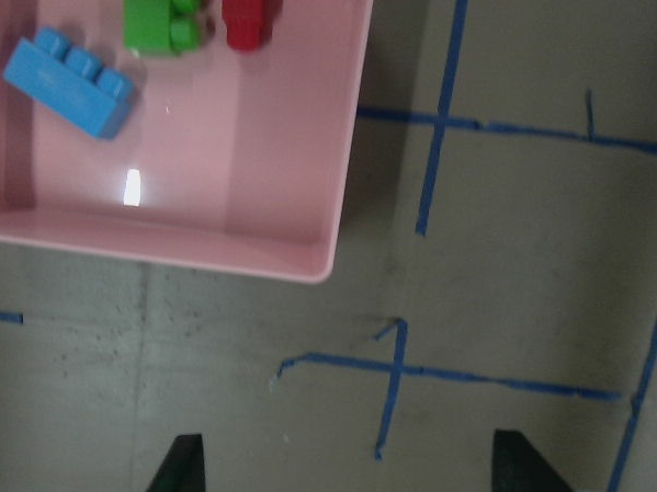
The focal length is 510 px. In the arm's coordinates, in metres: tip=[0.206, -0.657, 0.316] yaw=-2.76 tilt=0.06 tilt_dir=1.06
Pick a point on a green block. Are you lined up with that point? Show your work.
Green block: at (158, 26)
Spot straight below the gripper: (337, 280)
Offset right in the picture ≈ -0.143 m
Offset up in the picture ≈ 0.218 m
Picture right, in the arm's axes = (cos(yaw), sin(yaw)) = (cos(-2.76), sin(-2.76)) = (-0.928, -0.372)
Picture up, in the arm's axes = (-sin(yaw), cos(yaw)) = (0.372, -0.928)
Move = offset right × picture right + offset up × picture up = -0.143 × (-0.928, -0.372) + 0.218 × (0.372, -0.928) = (0.214, -0.149) m
Target = tip + move = (0.206, -0.657) + (0.214, -0.149) = (0.420, -0.806) m
Length of the move = √(0.214² + (-0.149)²) = 0.261 m
Lined up (within 0.02 m)? 0.261 ≥ 0.02, so no
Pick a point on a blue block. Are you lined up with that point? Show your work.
Blue block: at (60, 76)
Spot straight below the gripper: (337, 280)
Offset right in the picture ≈ -0.229 m
Offset up in the picture ≈ 0.182 m
Picture right, in the arm's axes = (cos(yaw), sin(yaw)) = (cos(-2.76), sin(-2.76)) = (-0.928, -0.372)
Picture up, in the arm's axes = (-sin(yaw), cos(yaw)) = (0.372, -0.928)
Move = offset right × picture right + offset up × picture up = -0.229 × (-0.928, -0.372) + 0.182 × (0.372, -0.928) = (0.280, -0.084) m
Target = tip + move = (0.206, -0.657) + (0.280, -0.084) = (0.486, -0.741) m
Length of the move = √(0.280² + (-0.084)²) = 0.292 m
Lined up (within 0.02 m)? 0.292 ≥ 0.02, so no
